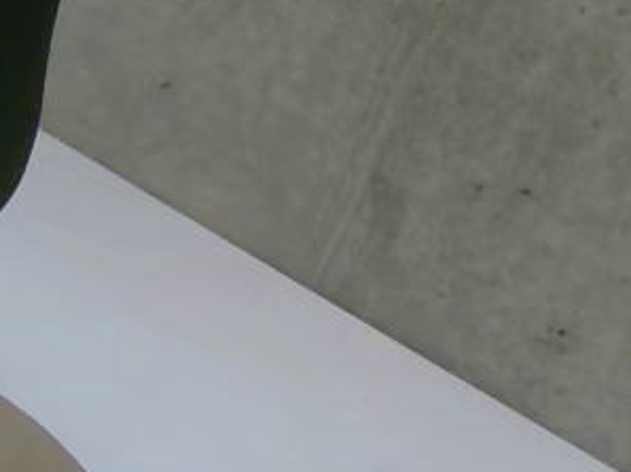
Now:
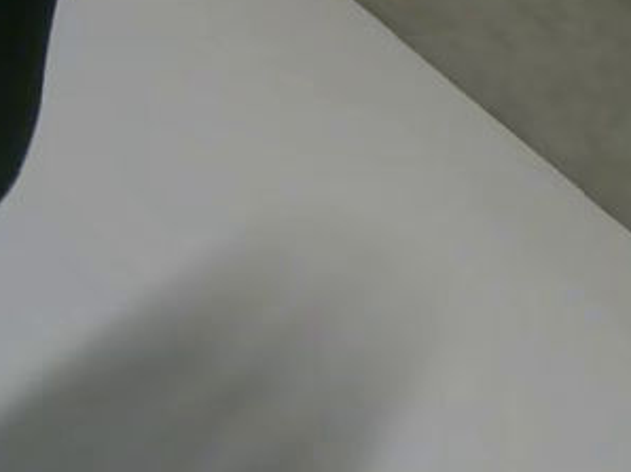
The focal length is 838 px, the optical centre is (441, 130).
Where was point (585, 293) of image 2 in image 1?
out of view
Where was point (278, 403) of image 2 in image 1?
out of view
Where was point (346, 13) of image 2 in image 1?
[464, 408]
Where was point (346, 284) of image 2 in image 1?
out of view
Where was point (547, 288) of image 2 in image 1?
out of view
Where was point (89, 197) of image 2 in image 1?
out of view
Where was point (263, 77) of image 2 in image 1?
out of view
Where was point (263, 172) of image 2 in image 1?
out of view
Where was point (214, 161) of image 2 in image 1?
out of view
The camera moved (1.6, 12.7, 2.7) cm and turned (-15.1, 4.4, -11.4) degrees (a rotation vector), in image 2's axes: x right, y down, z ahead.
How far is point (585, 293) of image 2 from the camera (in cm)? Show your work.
Match in image 1: out of view, so can't triangulate
Depth ≈ 53.7 cm
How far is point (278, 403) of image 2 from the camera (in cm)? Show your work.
Match in image 1: out of view, so can't triangulate
Depth ≈ 29.6 cm
